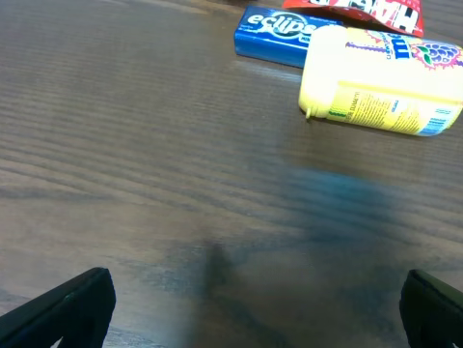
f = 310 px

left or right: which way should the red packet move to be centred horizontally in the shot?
left
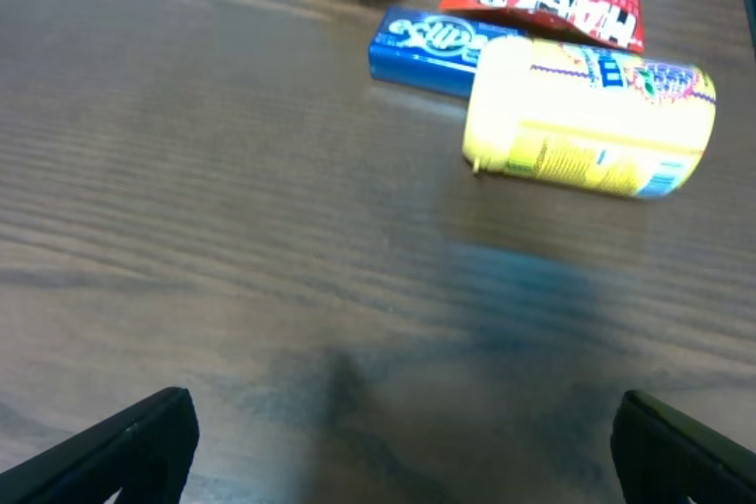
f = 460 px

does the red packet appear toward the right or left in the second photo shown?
right
